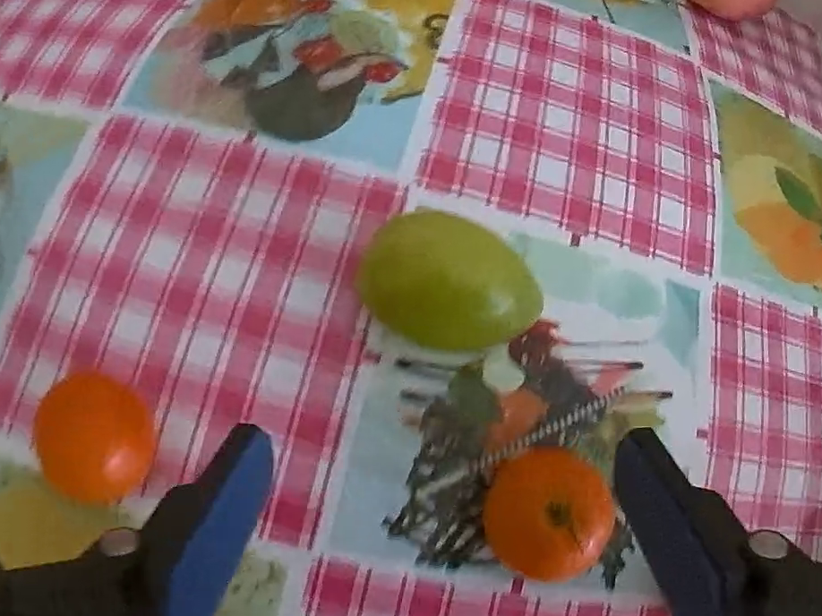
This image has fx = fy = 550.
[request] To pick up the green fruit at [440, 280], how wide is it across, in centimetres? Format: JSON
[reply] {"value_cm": 5.0}
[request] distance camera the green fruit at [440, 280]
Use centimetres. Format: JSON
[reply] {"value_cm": 14.4}
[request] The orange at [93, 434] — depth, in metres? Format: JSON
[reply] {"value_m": 0.115}
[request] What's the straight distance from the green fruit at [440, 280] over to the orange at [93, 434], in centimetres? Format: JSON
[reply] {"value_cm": 10.0}
